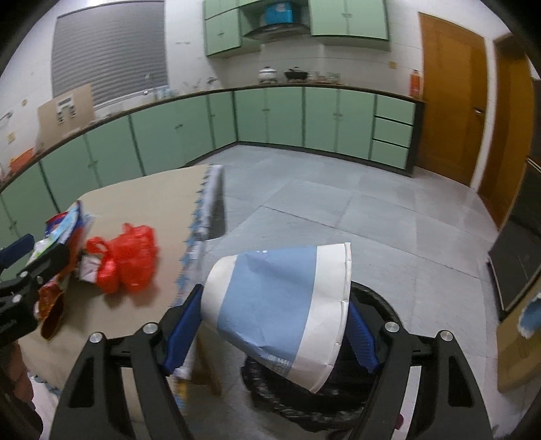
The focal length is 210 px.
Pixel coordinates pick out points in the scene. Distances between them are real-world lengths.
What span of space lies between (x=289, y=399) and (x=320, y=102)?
221.6 cm

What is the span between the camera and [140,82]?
1507 mm

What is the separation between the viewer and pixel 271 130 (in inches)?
87.79

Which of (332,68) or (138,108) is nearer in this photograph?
(138,108)

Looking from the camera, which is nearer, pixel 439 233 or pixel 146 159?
pixel 439 233

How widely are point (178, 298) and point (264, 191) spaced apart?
4.416 feet

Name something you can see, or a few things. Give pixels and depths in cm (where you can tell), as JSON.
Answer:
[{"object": "bag", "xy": [125, 257], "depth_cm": 19.0}, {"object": "grey tiled floor", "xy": [338, 203], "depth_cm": 132.7}, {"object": "crumpled blue-and-white paper cup", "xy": [277, 318], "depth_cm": 9.1}, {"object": "black-lined trash bin", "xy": [375, 301]}]

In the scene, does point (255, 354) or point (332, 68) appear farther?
point (332, 68)

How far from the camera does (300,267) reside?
102 mm

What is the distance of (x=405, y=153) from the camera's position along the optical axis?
1587 millimetres

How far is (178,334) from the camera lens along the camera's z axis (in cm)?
7.1

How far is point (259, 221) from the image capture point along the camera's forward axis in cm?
120.9

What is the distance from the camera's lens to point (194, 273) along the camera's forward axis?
0.244 m

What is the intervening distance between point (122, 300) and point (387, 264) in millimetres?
1023

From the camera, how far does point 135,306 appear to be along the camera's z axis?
201 millimetres

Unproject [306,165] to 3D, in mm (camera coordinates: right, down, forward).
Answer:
(334, -614, 1876)

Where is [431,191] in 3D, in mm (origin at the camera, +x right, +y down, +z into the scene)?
(1497, -367, 1486)

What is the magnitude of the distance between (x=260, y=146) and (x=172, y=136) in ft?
3.680
